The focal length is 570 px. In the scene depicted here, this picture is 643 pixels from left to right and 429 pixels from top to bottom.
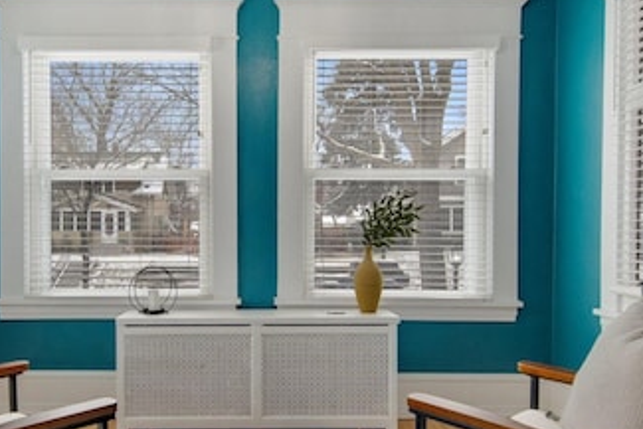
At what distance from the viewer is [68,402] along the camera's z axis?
3.26 m

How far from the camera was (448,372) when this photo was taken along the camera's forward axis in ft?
11.8

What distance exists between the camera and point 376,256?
11.7 feet

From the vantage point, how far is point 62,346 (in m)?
3.28

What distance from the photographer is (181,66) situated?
343 cm

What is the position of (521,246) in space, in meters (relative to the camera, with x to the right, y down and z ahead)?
(1.18, 0.20, 3.65)

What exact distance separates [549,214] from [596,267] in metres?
0.51

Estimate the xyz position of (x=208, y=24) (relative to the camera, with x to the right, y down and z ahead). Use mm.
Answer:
(-691, -1130, 3412)

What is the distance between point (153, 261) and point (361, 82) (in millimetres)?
1674

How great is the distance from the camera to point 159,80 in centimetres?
340

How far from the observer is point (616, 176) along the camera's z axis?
3143 millimetres

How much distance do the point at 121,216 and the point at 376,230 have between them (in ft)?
5.01

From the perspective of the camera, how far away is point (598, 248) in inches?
128

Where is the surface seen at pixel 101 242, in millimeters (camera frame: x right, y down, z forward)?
(-1359, 171, 3358)

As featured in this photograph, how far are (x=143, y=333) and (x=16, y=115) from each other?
1.55m

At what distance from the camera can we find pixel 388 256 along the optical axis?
3.58 meters

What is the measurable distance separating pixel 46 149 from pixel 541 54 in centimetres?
304

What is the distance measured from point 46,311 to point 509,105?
3.05 m
